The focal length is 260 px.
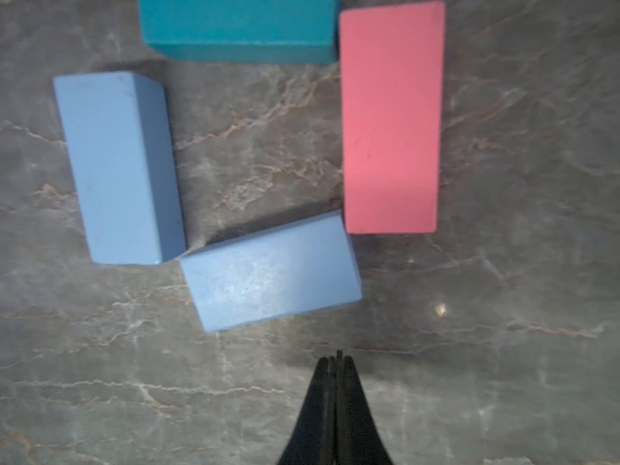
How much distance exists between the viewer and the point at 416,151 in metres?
0.08

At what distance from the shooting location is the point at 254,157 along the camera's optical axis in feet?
0.33

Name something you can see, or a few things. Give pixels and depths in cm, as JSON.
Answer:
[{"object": "closing light blue brick", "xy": [272, 273], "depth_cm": 9.2}]

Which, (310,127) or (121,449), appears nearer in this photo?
(310,127)

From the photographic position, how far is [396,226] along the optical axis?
0.08 meters

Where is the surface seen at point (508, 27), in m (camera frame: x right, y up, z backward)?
(0.063, 0.061, -0.077)

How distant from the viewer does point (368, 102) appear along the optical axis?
0.251 feet

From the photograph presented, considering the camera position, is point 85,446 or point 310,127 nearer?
point 310,127

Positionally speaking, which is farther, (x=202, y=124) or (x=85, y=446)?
(x=85, y=446)

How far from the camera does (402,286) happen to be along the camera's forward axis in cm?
10.0

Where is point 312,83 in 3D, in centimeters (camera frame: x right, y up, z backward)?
(0.1, 4.9, -9.1)

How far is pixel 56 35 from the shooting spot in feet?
0.34

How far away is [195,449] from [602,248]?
0.632 feet

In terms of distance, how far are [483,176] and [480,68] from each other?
0.03 m

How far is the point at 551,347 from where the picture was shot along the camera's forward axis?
9.5 cm

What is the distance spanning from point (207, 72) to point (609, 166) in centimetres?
14.3

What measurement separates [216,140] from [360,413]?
9.6 cm

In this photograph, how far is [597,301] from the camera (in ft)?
0.29
